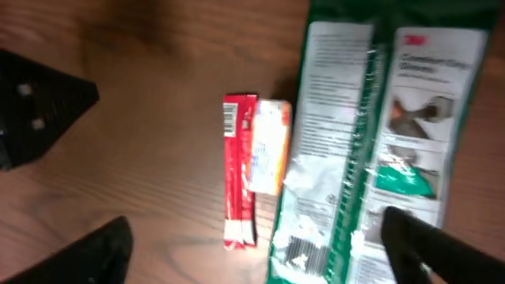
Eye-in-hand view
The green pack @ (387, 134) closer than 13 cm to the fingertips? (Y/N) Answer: N.
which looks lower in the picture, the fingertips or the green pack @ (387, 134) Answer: The fingertips.
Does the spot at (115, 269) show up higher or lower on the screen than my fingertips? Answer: Lower.
